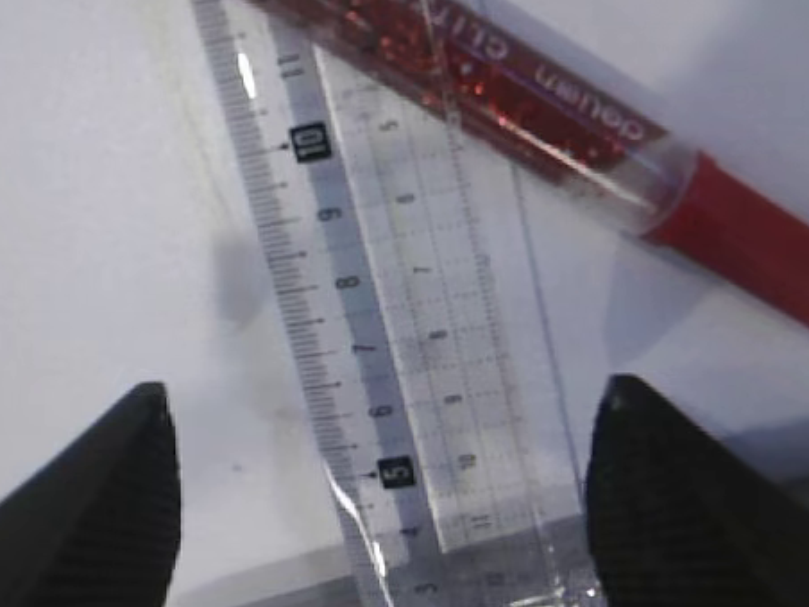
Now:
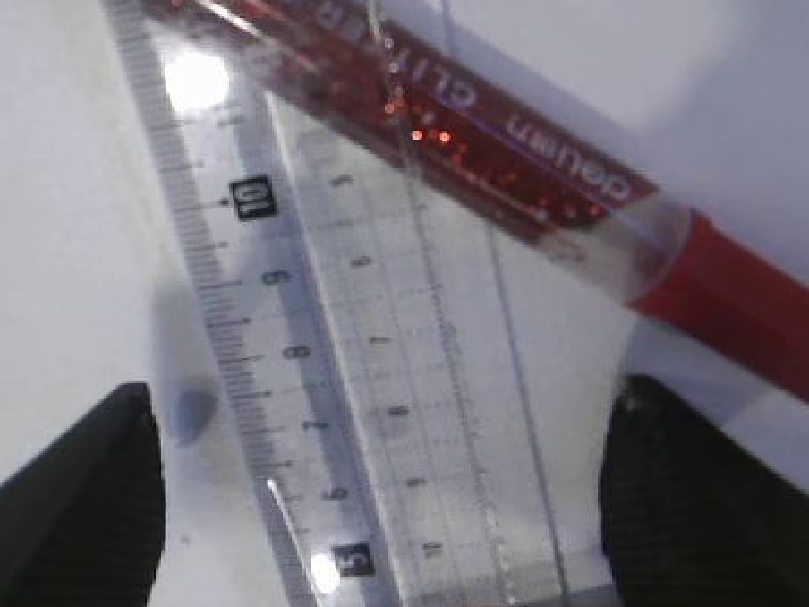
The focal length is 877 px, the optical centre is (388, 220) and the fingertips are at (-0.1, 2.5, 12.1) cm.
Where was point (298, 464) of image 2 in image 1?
[347, 385]
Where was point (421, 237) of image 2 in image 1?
[459, 176]
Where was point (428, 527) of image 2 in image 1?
[464, 440]
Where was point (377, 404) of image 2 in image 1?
[418, 329]
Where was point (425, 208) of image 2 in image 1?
[462, 150]
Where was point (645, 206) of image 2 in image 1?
[657, 148]
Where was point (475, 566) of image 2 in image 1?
[505, 475]
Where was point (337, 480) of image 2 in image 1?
[382, 399]
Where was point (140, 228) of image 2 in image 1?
[200, 180]
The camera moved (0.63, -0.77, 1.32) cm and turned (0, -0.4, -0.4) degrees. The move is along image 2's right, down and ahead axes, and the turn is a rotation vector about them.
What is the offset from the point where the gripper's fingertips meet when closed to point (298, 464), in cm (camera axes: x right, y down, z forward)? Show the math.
In image 1: (347, 385)
Lens distortion: small
With the camera's turn undone = (347, 385) rotated by (0, 0.4, 0.4) degrees = (352, 385)
Disparity in y = 385 − 464 = -79 px
Pixels from centre = 385 − 220 = 165 px
Depth = (focal length × move down − pixels from centre × move ahead) / disparity = (877 × (-0.77) − 165 × 1.32) / (-79) = (-675.29 − 217.8) / (-79) = -893.09 / (-79) = 11.3 cm
Right of the camera = (x − centre x) × depth / focal length = (298 − 388) × 11.3 / 877 = -1.2 cm
Down from the camera = (y − centre y) × depth / focal length = (464 − 220) × 11.3 / 877 = 3.1 cm
From the fingertips = (right, down, depth) − fingertips = (-1.2, 3.1, 11.3) − (-0.1, 2.5, 12.1) = (-1.1, 0.6, -0.8) cm
Between the fingers? yes
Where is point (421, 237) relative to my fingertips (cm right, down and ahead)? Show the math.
In image 1: (459, 176)
Lens distortion: small
With the camera's turn undone = (459, 176) rotated by (0, 0.4, 0.4) degrees = (465, 176)
Disparity in y = 176 − 237 = -61 px
Pixels from centre = 176 − 220 = -44 px
Depth = (focal length × move down − pixels from centre × move ahead) / disparity = (877 × (-0.77) − (-44) × 1.32) / (-61) = (-675.29 − (-58.08)) / (-61) = -617.21 / (-61) = 10.1 cm
Right of the camera = (x − centre x) × depth / focal length = (421 − 388) × 10.1 / 877 = 0.4 cm
Down from the camera = (y − centre y) × depth / focal length = (237 − 220) × 10.1 / 877 = 0.2 cm
From the fingertips = (right, down, depth) − fingertips = (0.4, 0.2, 10.1) − (-0.1, 2.5, 12.1) = (0.5, -2.3, -2.0) cm
Between the fingers? no
